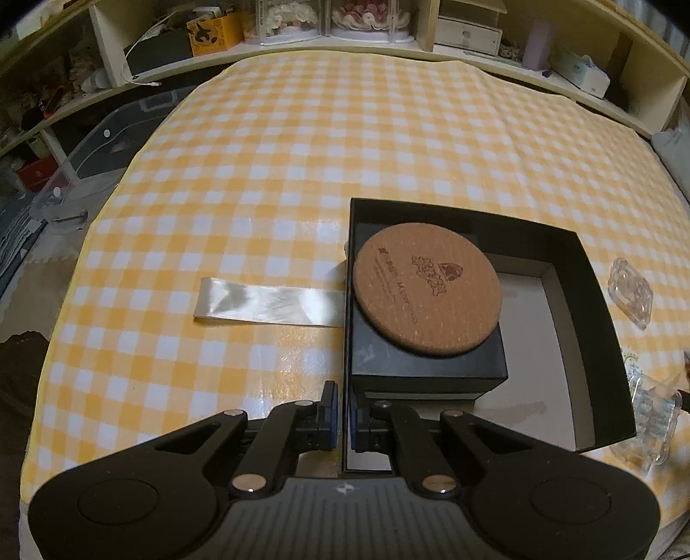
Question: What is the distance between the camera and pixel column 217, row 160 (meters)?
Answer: About 0.31 meters

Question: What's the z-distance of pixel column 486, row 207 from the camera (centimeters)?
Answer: About 31 centimeters

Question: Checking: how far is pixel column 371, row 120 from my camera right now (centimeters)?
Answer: About 36 centimeters

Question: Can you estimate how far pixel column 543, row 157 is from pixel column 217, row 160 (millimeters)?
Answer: About 436 millimeters

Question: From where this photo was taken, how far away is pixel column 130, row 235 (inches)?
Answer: About 10 inches

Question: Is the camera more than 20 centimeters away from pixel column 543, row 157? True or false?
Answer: True

